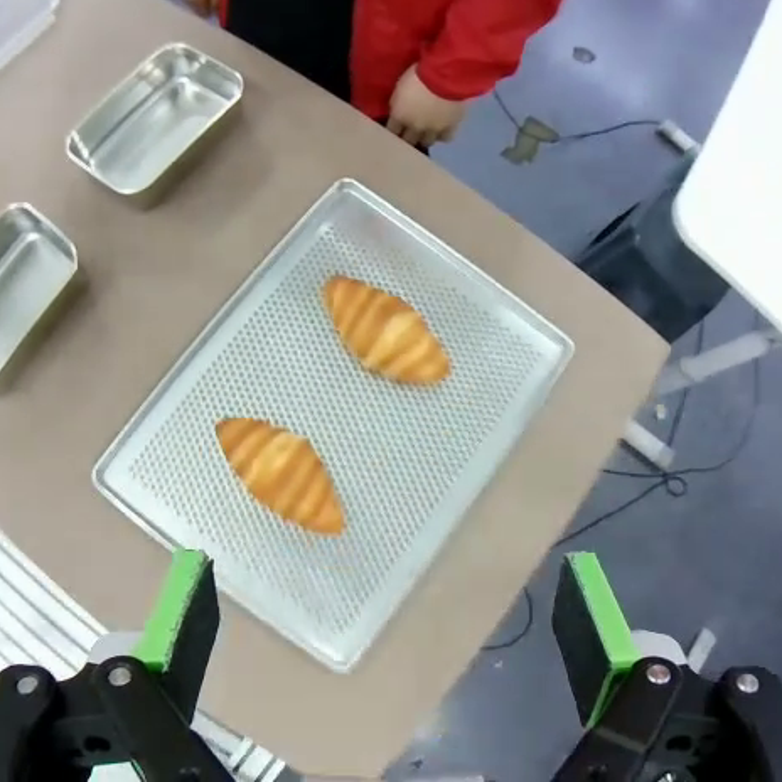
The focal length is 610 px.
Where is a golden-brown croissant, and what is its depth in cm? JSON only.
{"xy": [385, 334], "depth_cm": 55.7}
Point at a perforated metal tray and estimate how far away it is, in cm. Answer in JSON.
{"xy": [412, 454], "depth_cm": 58.7}
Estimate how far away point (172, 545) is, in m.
0.54
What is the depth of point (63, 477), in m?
0.54
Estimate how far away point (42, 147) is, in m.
0.60
